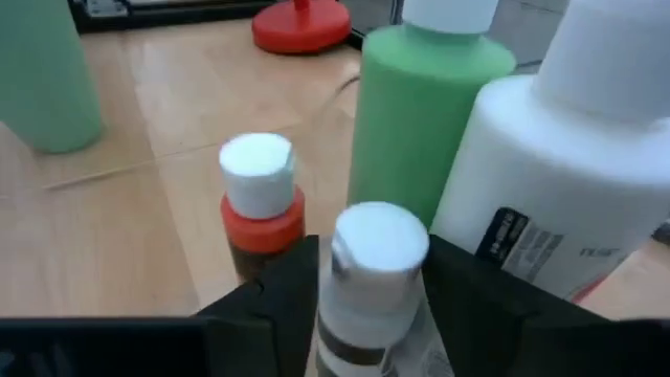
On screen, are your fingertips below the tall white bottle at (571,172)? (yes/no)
Yes
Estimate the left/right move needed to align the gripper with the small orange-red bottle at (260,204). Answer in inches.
1.4 to the left
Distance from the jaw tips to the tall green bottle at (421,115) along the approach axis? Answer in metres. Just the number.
0.006
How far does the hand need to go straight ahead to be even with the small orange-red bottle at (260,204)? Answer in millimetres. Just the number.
9
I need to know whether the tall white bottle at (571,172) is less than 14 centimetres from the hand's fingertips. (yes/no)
Yes
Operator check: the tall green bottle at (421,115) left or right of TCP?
right
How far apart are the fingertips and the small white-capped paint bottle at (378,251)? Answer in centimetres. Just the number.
1.7
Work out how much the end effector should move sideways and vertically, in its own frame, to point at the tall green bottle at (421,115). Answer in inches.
0.6 to the right; 1.6 up
